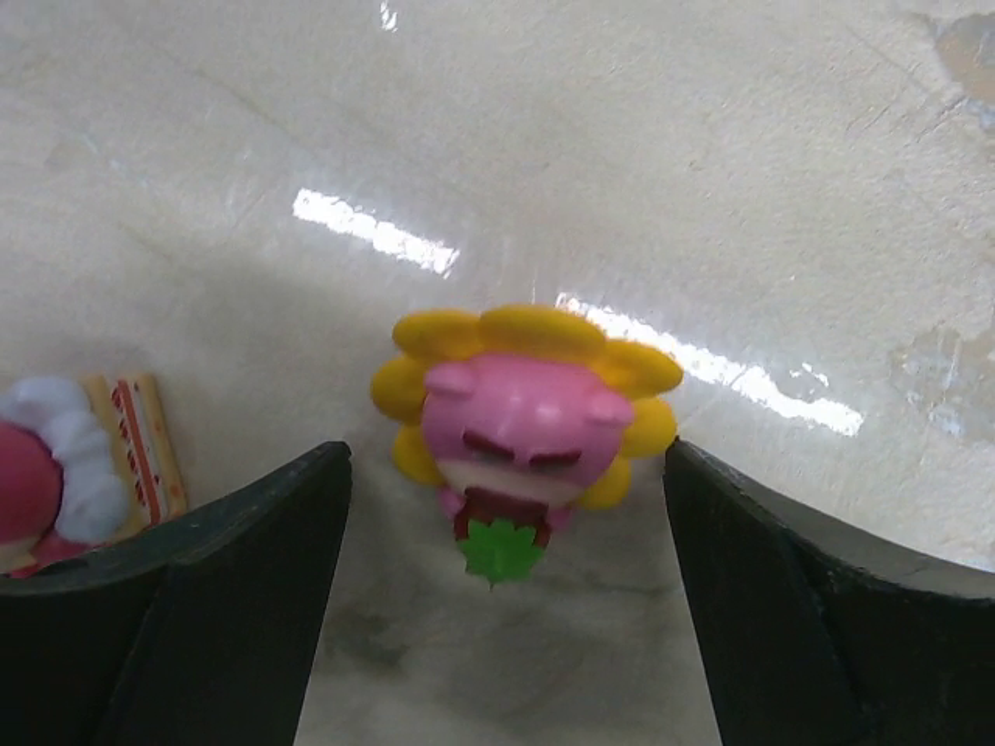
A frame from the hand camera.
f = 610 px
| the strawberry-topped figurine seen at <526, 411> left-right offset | 0.4 centimeters to the right |
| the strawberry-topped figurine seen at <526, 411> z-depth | 9.9 centimeters |
